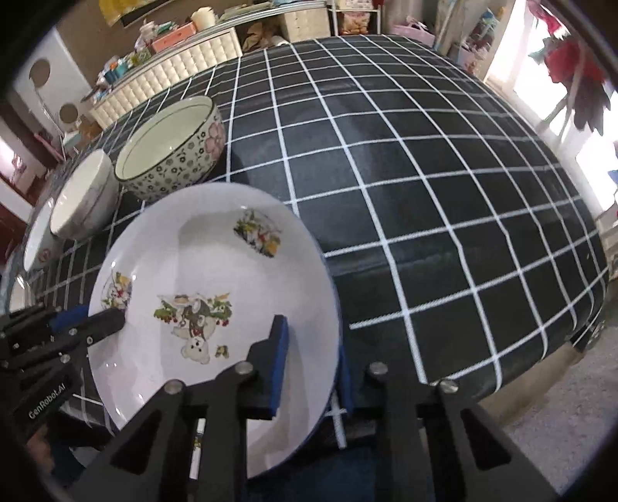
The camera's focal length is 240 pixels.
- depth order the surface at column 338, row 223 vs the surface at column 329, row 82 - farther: The surface at column 329, row 82
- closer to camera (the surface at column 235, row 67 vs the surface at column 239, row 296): The surface at column 239, row 296
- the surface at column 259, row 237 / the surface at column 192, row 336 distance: 7.7 centimetres
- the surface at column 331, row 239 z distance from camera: 15.4 centimetres
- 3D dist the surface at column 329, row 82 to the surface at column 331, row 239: 22.5 centimetres
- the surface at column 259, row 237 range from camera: 14.1 centimetres
